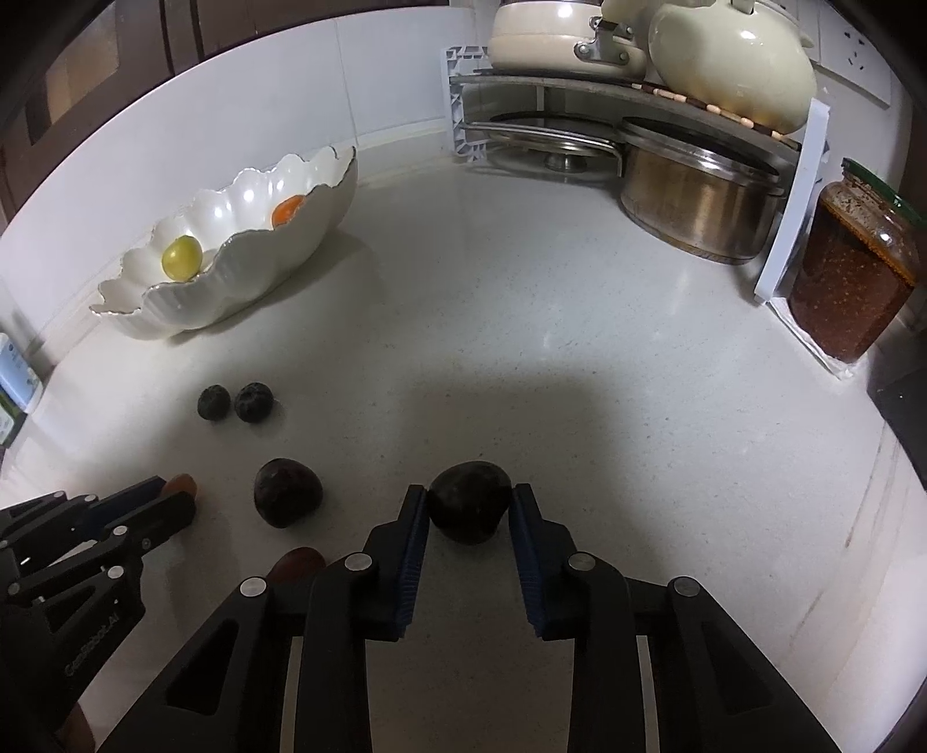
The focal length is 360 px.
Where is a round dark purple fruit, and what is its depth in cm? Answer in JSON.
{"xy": [469, 509], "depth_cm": 10.7}
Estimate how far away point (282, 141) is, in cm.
31.4
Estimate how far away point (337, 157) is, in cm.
28.4
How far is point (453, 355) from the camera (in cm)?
18.3
